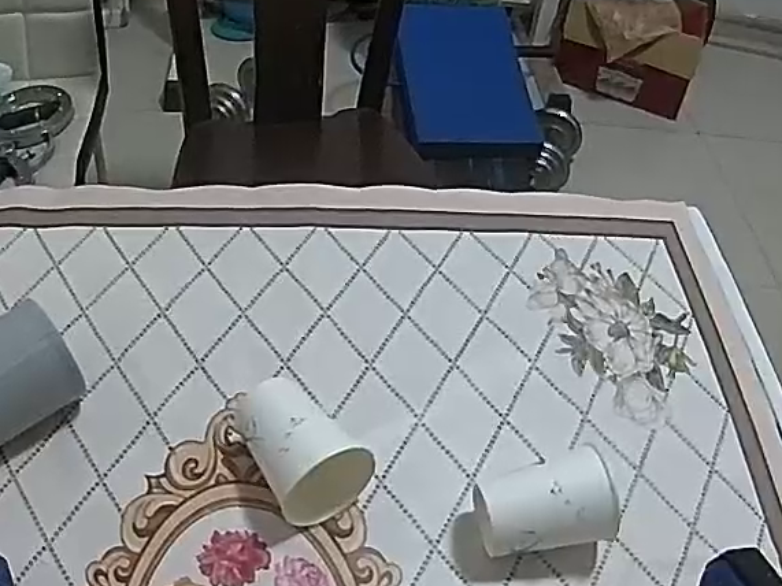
Q: The grey cup at (14, 370) stays where it is. Does the white paper cup at (310, 457) need to be moved left or right to reach it?
1. left
2. right
A: 1. left
Q: In the robot's view, is the white paper cup at (310, 457) narrower than 3.3in?
1. Yes
2. No
A: 1. Yes
